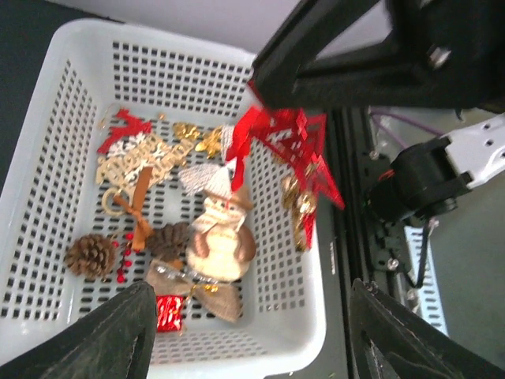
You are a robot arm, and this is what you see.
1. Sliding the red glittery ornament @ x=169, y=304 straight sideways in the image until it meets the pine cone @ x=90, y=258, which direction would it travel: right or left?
left
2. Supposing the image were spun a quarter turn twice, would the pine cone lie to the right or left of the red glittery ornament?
right
